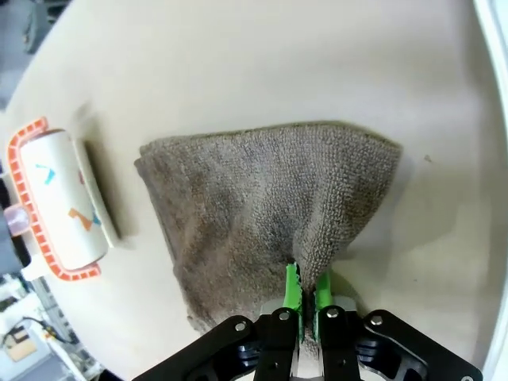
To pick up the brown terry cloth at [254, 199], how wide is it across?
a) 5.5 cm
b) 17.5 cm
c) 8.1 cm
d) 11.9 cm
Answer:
c) 8.1 cm
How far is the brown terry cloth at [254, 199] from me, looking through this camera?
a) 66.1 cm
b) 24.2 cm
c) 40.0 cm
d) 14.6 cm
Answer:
d) 14.6 cm
